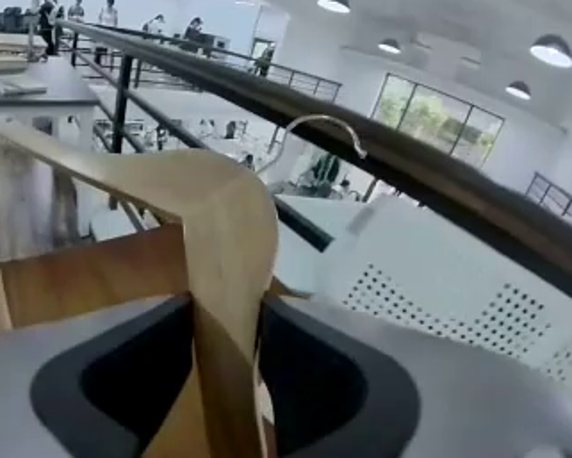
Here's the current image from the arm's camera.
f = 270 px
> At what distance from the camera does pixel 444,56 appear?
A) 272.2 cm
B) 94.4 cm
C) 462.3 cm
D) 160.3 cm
C
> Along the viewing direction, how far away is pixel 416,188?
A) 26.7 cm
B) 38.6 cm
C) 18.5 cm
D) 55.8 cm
B
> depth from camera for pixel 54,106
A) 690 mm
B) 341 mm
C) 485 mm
A
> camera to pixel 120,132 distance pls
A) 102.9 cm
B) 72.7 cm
A
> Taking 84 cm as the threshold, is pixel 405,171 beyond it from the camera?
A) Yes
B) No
B
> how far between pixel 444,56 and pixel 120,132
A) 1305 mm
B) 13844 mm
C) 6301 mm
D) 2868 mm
C
